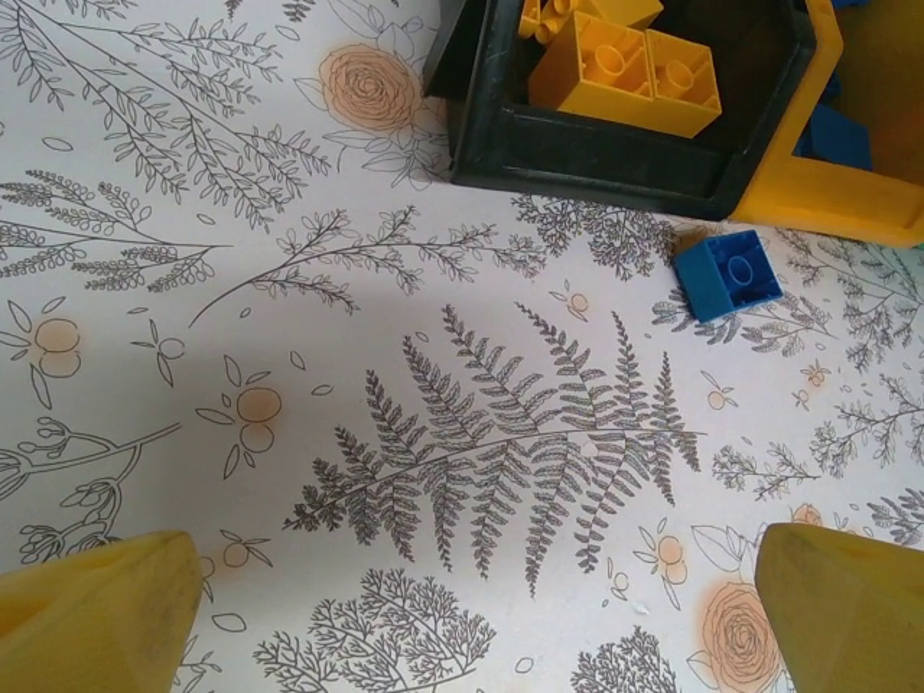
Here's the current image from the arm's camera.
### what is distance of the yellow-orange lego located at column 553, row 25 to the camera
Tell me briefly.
It's about 22.0 centimetres away.

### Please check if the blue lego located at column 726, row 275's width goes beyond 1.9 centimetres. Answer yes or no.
Yes

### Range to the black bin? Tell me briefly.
About 18.4 centimetres.

